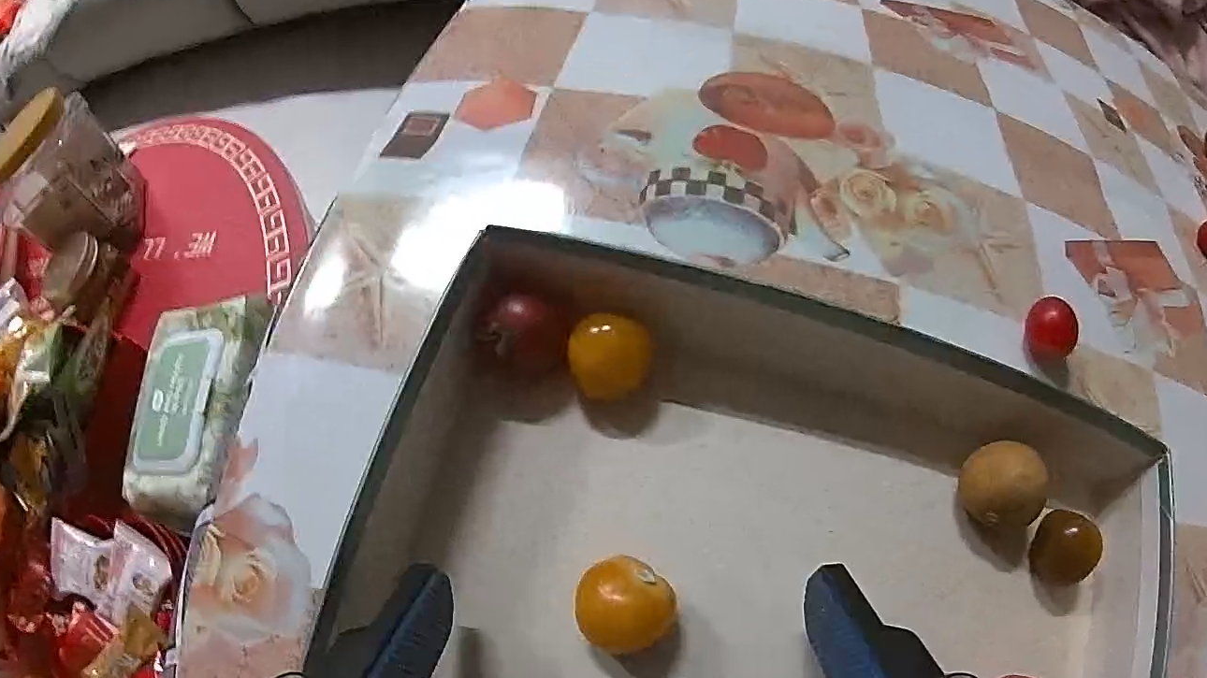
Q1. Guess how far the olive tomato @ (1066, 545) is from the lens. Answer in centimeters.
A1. Around 12.4 cm

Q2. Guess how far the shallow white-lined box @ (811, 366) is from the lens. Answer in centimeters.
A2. Around 14.4 cm

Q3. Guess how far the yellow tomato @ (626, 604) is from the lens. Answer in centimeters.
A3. Around 11.5 cm

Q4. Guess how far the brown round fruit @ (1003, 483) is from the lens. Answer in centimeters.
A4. Around 12.5 cm

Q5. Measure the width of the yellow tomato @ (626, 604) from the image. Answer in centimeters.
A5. Around 2.1 cm

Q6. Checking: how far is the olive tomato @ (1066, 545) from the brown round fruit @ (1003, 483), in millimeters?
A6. Around 32 mm

